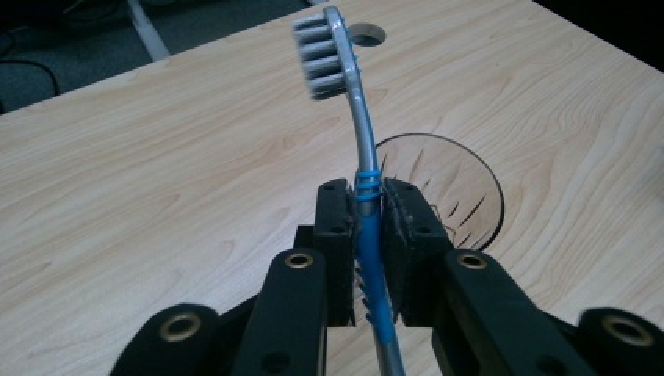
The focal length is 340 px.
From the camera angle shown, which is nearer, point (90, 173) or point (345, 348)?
point (345, 348)

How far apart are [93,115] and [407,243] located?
1.173ft

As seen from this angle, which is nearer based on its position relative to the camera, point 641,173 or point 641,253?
point 641,253

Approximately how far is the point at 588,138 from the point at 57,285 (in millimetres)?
476

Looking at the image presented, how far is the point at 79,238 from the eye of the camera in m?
0.256

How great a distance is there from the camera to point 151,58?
4.540ft

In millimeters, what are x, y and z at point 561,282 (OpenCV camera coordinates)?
(174, 72, 257)

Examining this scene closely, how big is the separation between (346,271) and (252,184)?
8.81 inches

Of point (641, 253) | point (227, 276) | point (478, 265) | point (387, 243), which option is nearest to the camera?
point (478, 265)

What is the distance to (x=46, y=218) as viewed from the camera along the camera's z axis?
0.263m

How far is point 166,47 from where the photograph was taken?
1396mm

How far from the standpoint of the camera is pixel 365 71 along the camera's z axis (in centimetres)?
37.7

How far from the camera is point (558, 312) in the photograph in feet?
0.801

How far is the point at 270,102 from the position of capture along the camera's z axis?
0.344 metres

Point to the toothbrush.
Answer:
(360, 168)

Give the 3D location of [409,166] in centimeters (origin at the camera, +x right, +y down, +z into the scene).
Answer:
(4.8, -1.3, 21.1)

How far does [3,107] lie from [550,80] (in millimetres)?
1647

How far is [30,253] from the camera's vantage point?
248 millimetres
